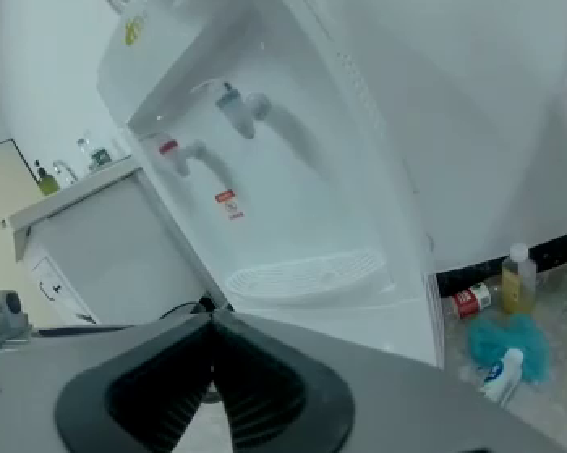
* **the spot at pixel [266, 285] compared to the spot at pixel [20, 283], nearer:** the spot at pixel [266, 285]
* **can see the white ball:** no
* **the spot at pixel [164, 288] to the spot at pixel [63, 246] depth separation:** 282 mm
